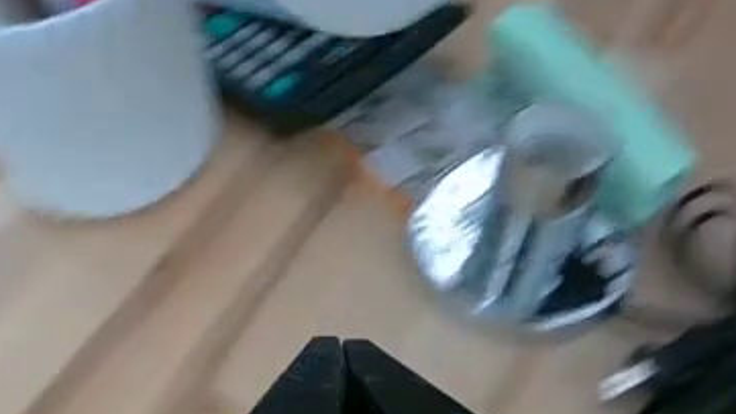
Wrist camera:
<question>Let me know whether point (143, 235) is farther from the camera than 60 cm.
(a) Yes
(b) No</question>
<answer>b</answer>
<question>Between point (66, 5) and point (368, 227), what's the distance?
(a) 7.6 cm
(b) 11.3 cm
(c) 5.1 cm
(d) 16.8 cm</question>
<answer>d</answer>
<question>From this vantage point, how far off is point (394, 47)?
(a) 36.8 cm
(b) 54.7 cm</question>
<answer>a</answer>
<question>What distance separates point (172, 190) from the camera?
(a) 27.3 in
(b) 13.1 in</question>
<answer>b</answer>
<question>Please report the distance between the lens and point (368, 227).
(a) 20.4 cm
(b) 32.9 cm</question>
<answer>b</answer>
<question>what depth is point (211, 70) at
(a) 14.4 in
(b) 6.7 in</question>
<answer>a</answer>
